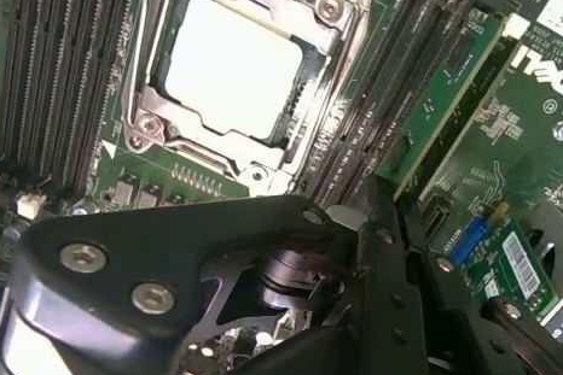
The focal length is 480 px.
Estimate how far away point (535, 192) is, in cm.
19.4
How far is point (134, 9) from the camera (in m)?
0.169
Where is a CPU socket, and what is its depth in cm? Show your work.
Location: (249, 40)
Edges: (133, 48), (342, 85)
Size in pixels = sqrt((342 - 133)^2 + (85 - 48)^2) = 212 px
Physical size ≈ 7.8 cm
Depth = focal length * physical size / size in pixels = 480 * 7.8 / 212 = 17.7 cm
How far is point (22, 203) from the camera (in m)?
0.193
